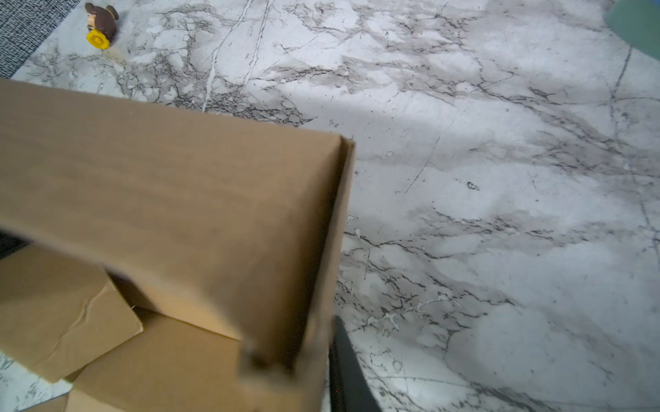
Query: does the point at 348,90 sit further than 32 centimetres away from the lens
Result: No.
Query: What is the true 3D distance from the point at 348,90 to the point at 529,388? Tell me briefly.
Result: Estimated: 23.5 centimetres.
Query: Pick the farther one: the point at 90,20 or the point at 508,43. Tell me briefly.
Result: The point at 90,20 is farther.
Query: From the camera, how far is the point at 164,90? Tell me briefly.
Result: I'd say 27.9 centimetres.
